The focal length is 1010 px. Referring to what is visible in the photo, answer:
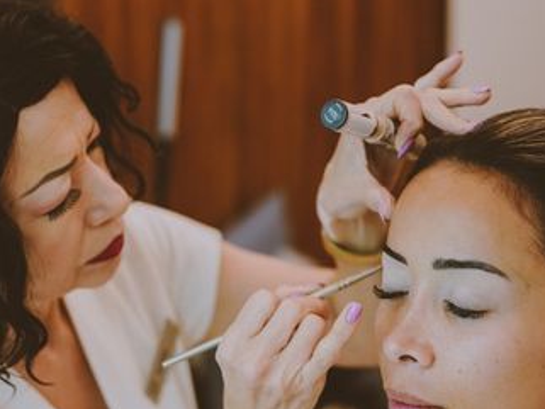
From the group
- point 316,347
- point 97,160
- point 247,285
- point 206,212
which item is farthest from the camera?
point 206,212

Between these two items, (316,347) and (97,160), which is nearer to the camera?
(316,347)

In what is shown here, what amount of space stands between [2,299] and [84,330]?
0.79ft

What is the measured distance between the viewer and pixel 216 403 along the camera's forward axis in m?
1.14

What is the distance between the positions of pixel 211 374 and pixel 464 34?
18.8 inches

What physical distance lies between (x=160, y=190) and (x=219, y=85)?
0.71m

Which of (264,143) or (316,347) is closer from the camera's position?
(316,347)

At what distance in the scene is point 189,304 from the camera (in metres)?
1.17

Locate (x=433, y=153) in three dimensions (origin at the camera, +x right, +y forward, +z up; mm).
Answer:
(130, 838, 41)

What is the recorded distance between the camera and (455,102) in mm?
831

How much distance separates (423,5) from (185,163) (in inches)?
21.1

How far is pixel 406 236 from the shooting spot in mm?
800

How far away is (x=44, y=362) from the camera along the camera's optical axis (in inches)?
41.1

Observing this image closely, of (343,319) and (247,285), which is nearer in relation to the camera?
(343,319)

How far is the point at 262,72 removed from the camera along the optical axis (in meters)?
1.79

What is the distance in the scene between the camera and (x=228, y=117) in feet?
5.90

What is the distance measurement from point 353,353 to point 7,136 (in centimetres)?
39

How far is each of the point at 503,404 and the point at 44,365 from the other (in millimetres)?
483

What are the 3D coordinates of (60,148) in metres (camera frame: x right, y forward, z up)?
(-0.18, 0.86, 0.05)

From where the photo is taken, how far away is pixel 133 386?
1.07m

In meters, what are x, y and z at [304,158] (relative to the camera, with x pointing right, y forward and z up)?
(0.04, 1.28, 0.06)

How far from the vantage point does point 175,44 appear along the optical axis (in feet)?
3.77

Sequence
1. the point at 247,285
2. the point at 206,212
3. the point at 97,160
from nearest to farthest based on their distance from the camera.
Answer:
the point at 97,160 → the point at 247,285 → the point at 206,212
